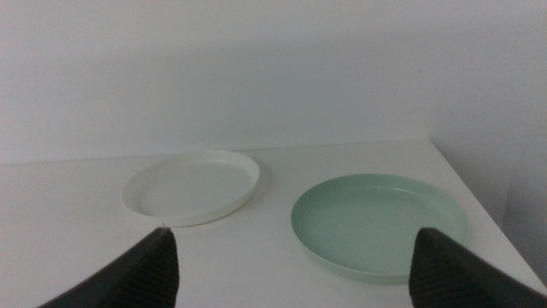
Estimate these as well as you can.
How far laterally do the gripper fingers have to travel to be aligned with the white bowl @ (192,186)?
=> 12.0 cm left
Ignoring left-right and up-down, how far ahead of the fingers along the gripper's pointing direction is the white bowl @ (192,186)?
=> 39.6 cm
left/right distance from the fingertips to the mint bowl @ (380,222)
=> 11.4 cm right
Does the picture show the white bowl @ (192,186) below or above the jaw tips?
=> above
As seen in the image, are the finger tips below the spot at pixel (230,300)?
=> no
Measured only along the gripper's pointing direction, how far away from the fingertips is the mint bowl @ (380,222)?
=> 28.1 cm
